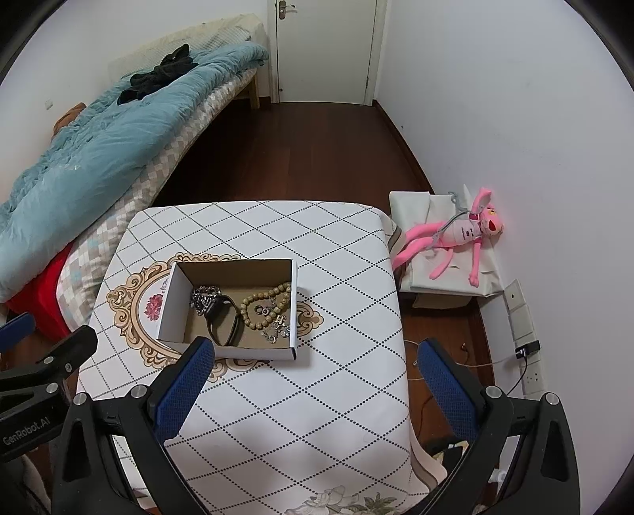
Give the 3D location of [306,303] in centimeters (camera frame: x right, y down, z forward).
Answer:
(-1.4, 5.1, 36.6)

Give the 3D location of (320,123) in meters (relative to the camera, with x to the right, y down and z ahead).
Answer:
(0.038, -1.102, 1.614)

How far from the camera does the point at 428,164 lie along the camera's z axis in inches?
43.50

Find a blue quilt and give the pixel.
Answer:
[99,143]

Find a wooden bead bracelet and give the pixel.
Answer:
(258,309)

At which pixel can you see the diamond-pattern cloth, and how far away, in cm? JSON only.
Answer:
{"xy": [337, 277], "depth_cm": 39.0}

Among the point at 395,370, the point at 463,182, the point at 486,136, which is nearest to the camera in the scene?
the point at 395,370

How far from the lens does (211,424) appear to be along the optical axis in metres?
0.260

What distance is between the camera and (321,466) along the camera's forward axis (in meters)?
0.238

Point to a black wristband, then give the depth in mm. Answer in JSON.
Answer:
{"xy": [224, 323], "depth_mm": 340}

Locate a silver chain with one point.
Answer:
(204, 297)

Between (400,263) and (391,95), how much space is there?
1.530 metres

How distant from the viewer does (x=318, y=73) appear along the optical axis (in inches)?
63.47

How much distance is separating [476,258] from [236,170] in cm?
125.3

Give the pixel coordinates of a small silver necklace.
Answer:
(277, 329)

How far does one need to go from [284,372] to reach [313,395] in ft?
0.165

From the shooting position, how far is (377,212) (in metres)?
0.476

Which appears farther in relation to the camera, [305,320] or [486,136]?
[486,136]

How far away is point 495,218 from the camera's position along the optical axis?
588mm

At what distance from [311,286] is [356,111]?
2.024 meters

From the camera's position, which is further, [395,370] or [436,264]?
[436,264]

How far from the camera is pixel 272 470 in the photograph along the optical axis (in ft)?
0.762

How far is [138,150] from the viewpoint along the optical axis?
0.465m
